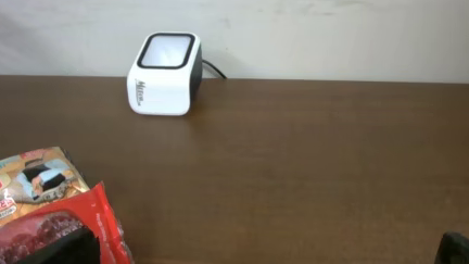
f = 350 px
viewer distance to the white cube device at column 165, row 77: 19.2 inches
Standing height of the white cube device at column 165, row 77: 3.4 inches
